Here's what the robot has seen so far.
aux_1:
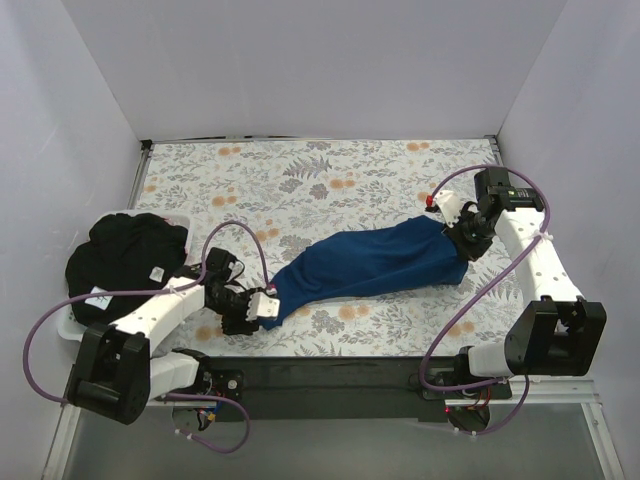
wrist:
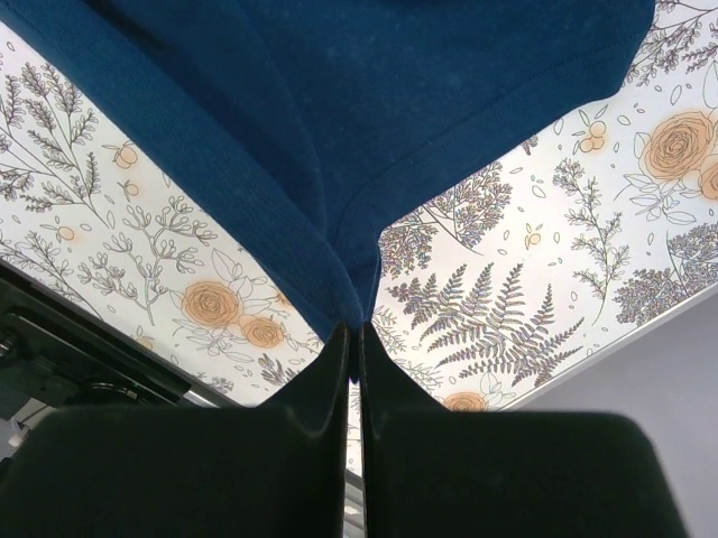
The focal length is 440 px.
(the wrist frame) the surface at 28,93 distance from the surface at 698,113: 14 inches
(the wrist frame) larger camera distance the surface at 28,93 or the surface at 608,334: the surface at 608,334
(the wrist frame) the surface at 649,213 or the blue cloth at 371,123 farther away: the surface at 649,213
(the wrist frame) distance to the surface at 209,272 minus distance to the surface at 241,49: 3 inches
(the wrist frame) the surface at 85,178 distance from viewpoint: 10 inches
